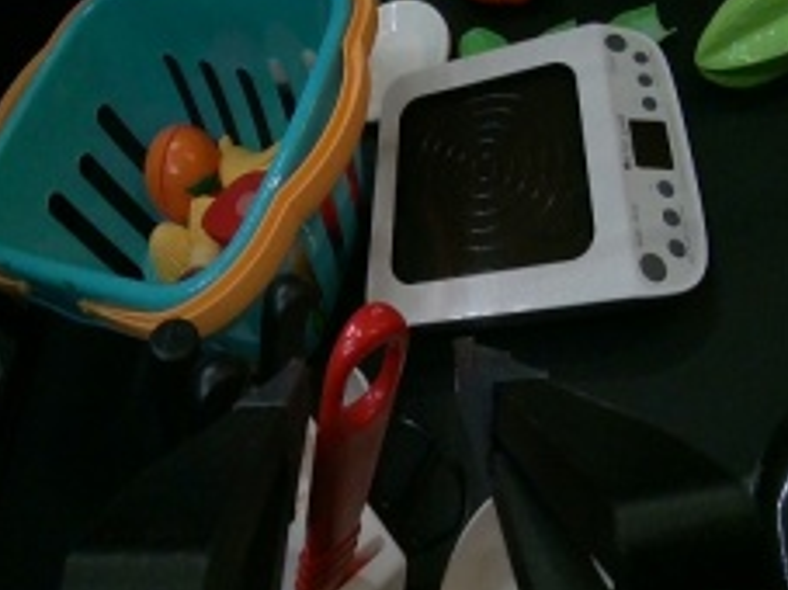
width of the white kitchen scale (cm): 17.9
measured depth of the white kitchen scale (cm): 31.6
